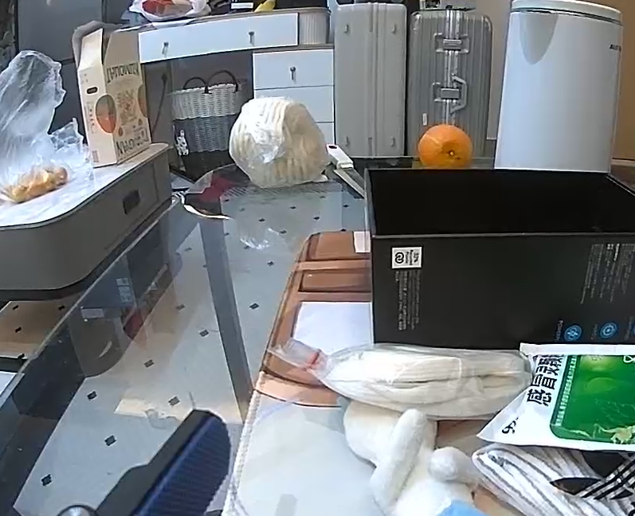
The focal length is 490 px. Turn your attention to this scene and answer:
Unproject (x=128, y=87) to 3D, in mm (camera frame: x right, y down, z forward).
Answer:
(-507, -430, 1150)

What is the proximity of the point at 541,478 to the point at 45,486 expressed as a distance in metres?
0.213

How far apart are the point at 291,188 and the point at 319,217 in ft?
0.341

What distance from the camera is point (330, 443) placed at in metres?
0.197

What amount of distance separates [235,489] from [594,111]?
496 millimetres

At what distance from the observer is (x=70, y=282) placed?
888 mm

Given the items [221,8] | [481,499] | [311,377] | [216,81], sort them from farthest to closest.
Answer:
1. [216,81]
2. [221,8]
3. [311,377]
4. [481,499]

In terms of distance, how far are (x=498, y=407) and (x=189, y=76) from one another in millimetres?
2516

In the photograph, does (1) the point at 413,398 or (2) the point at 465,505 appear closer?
(2) the point at 465,505

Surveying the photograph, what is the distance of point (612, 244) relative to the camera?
19.9cm

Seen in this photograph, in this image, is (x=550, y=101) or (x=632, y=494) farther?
(x=550, y=101)

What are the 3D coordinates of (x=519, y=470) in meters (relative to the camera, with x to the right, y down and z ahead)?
(0.069, 0.076, 0.152)

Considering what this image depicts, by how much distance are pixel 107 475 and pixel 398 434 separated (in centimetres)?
13.7

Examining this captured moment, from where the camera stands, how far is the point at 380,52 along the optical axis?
72.63 inches

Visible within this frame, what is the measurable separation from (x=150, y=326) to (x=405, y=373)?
0.192 meters

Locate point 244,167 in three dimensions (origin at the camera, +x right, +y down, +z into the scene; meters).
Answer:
(-0.085, -0.100, 0.544)

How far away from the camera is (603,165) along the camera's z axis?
1.578 feet

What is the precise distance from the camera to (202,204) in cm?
52.1

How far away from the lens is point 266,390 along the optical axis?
0.232 m

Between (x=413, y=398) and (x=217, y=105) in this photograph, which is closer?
(x=413, y=398)

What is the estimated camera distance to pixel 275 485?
17.8 cm

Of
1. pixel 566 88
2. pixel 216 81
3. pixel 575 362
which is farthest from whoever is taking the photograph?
pixel 216 81

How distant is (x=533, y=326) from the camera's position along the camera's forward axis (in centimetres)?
21.8
